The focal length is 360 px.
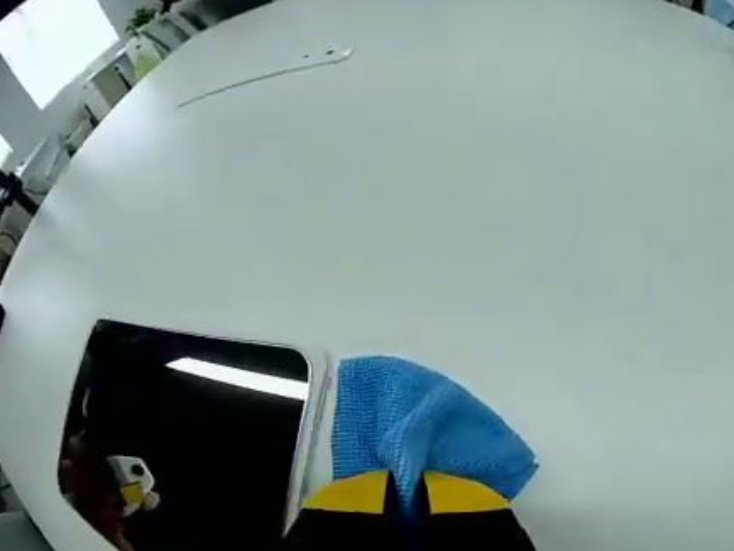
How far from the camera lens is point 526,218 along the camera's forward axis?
18.7cm

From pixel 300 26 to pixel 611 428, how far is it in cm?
66.7

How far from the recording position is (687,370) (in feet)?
0.39

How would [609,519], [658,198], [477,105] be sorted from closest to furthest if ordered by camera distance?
[609,519]
[658,198]
[477,105]

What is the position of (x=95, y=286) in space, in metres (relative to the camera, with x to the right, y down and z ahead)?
(-0.259, 0.002, 0.267)

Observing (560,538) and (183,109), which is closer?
(560,538)

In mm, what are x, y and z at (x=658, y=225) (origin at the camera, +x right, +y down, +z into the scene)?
(177, -37, 163)

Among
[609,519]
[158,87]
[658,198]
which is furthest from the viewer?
[158,87]

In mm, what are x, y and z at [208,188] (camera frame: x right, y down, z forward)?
(-136, -77, 280)

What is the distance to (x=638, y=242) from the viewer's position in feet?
0.53

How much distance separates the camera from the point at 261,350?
0.18 meters

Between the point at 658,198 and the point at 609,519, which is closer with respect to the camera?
the point at 609,519

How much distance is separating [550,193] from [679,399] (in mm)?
139

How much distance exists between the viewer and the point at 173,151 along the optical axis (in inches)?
13.79

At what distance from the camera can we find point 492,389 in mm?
144

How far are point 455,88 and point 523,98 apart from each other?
0.06 m

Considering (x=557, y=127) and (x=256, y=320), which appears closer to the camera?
(x=256, y=320)

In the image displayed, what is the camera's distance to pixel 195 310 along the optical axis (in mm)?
211

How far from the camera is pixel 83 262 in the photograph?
11.79 inches

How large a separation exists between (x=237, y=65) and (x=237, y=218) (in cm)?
37.5

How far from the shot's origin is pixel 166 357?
0.640 ft

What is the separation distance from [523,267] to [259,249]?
15.8 cm

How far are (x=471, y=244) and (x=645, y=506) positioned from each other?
16.2 cm
